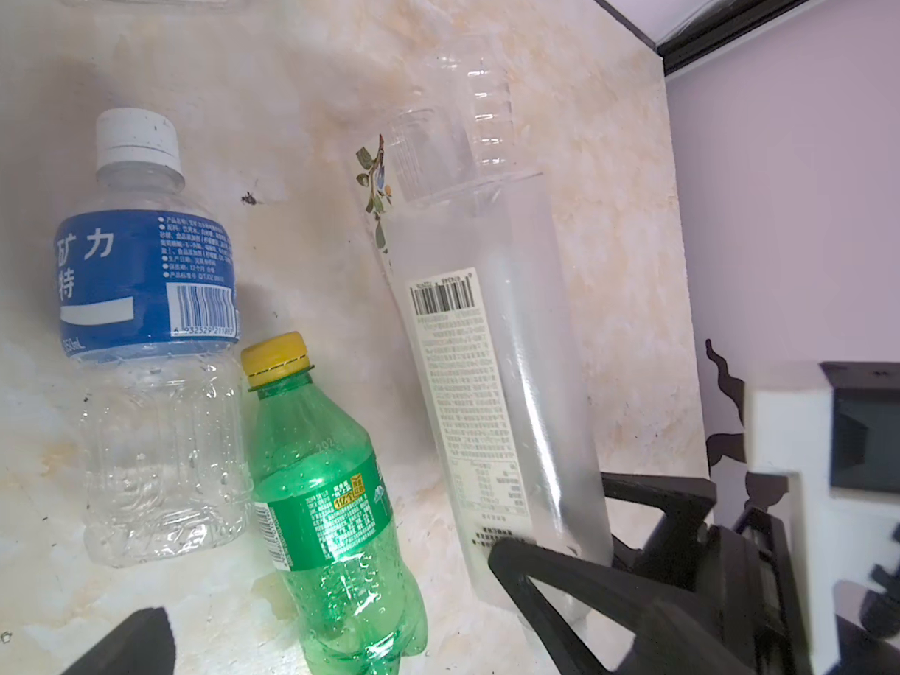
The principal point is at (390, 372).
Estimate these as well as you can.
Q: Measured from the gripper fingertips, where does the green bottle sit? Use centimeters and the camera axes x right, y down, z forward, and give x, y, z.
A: (-3.3, 0.6, 12.0)
